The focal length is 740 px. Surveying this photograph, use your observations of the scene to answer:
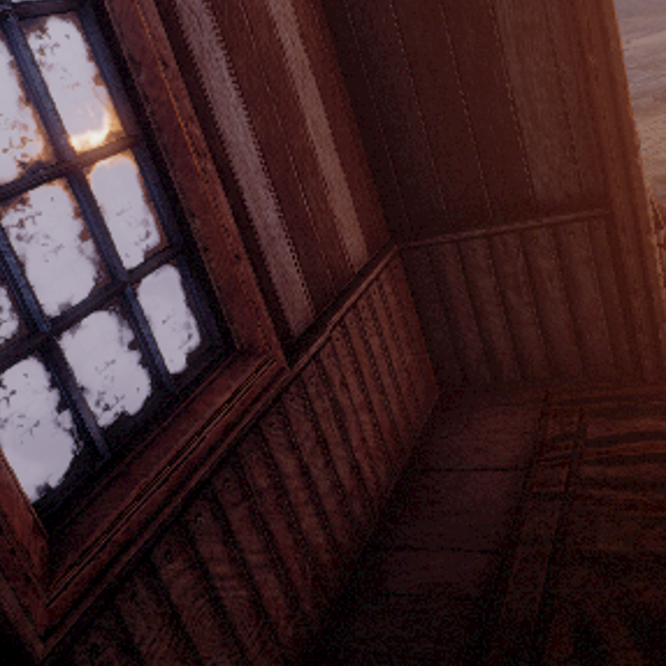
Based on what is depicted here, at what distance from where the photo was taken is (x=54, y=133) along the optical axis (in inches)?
72.1

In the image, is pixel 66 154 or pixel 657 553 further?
pixel 657 553

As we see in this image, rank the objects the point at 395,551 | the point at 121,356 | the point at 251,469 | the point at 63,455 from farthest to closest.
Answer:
the point at 121,356 > the point at 63,455 > the point at 395,551 > the point at 251,469

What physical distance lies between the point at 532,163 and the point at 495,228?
33cm

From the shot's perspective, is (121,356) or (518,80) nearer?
(518,80)

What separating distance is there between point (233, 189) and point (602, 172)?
1.60 meters

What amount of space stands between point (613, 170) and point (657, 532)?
55.6 inches

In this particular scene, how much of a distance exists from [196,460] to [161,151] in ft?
2.85

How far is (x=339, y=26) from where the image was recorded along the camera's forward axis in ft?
10.6

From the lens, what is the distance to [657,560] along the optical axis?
2381 mm

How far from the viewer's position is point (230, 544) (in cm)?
219

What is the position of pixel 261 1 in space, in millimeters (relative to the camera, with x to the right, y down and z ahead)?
(-269, -1246, 2751)

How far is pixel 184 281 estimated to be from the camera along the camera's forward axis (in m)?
2.25

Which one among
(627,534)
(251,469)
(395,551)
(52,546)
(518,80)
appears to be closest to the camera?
(52,546)

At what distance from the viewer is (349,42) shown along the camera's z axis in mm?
3237

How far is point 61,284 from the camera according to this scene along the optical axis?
5.30 meters

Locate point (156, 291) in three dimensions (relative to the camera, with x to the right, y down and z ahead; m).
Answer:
(-2.76, -0.67, 11.63)

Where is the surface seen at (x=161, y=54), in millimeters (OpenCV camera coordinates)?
(-483, -786, 2071)

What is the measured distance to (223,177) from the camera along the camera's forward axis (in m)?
2.42

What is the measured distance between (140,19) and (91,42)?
147 mm

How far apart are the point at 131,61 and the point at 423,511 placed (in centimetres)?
200

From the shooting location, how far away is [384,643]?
2.46m
